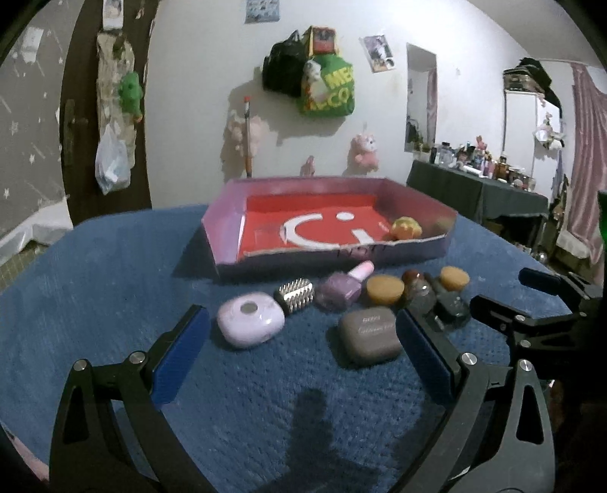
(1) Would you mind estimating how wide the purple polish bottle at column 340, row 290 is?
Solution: Roughly 3.3cm.
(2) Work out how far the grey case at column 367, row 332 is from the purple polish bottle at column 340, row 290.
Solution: Roughly 5.4cm.
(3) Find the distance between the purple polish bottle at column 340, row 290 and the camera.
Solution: Roughly 20.4cm.
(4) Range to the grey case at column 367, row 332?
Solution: Roughly 15.7cm.
